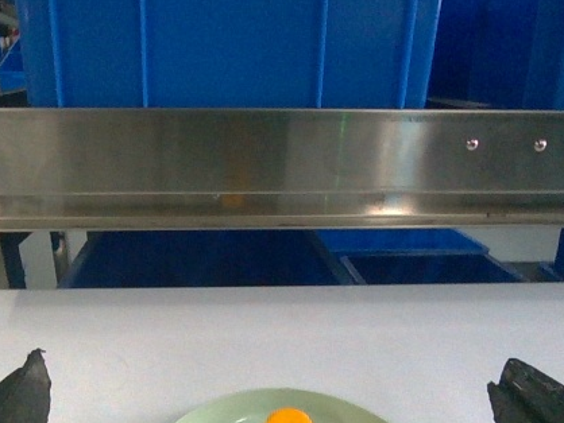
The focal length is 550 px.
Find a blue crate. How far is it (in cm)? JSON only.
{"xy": [151, 18], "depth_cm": 39.4}
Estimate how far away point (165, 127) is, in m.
0.418
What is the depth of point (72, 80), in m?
0.411
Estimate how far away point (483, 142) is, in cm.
43.7
